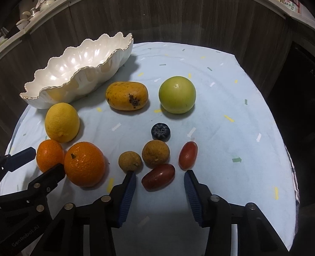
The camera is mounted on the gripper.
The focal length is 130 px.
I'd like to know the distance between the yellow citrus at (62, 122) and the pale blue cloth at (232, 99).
About 243 millimeters.
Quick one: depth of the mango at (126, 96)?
Close to 156 millimeters.
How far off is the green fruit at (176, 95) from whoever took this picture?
145 millimeters from the camera.
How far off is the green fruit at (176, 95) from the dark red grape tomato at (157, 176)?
Looks like 90 millimeters.
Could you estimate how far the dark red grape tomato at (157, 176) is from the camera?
Roughly 111 millimeters.
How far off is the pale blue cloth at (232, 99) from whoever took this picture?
The pale blue cloth at (232, 99) sits about 182 millimeters away.
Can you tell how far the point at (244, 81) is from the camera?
210 millimeters, roughly.
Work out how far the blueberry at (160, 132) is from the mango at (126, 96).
They're about 62 millimeters apart.
